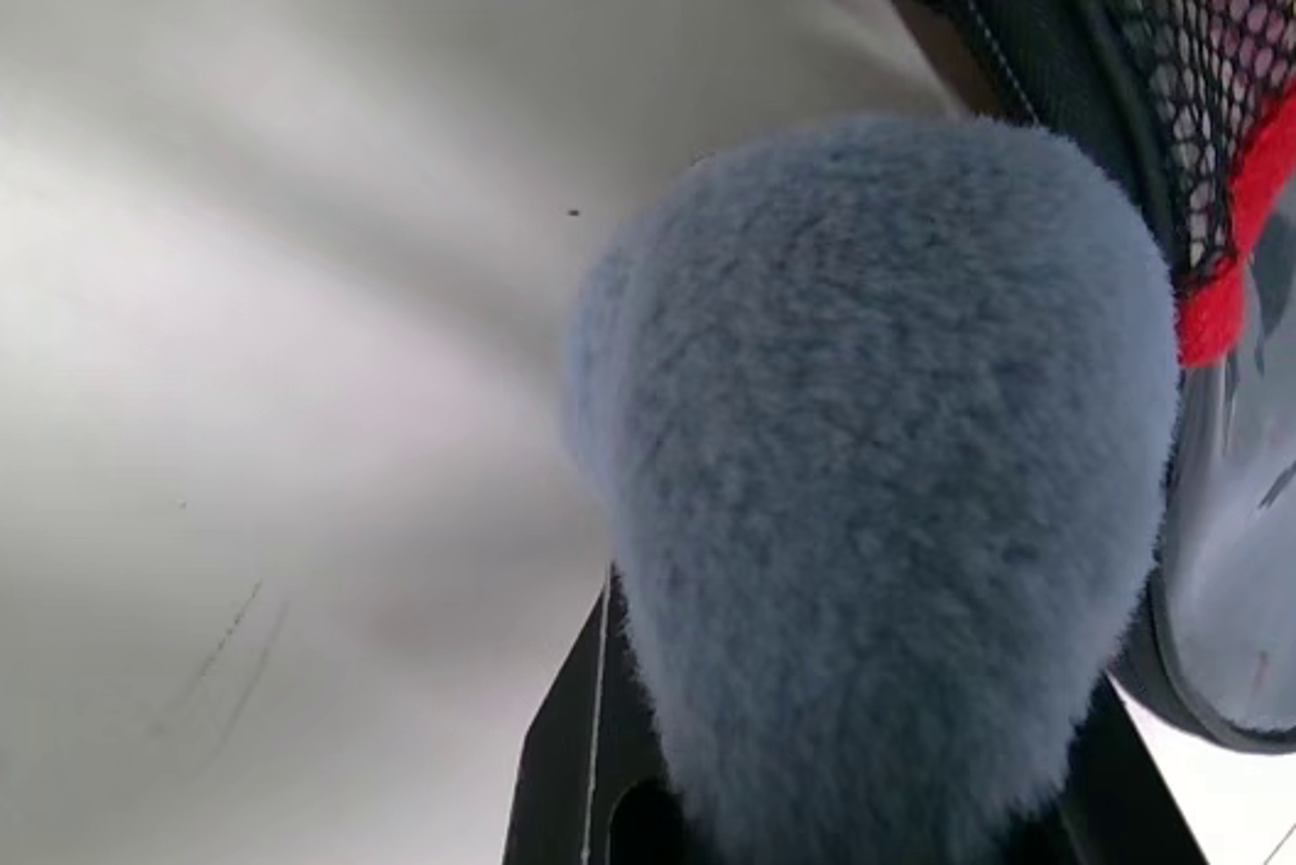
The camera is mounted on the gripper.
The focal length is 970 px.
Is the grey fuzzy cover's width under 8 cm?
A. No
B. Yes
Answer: B. Yes
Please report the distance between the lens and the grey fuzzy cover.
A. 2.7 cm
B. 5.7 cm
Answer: B. 5.7 cm
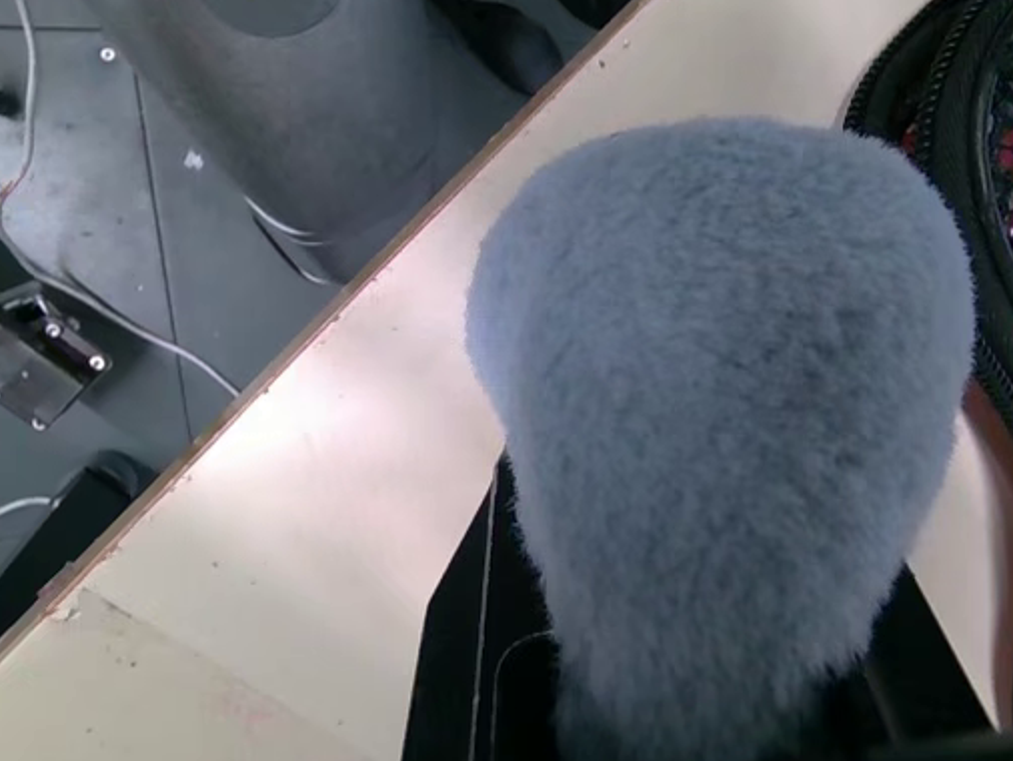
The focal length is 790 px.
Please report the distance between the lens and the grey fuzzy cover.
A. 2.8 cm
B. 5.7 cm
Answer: B. 5.7 cm
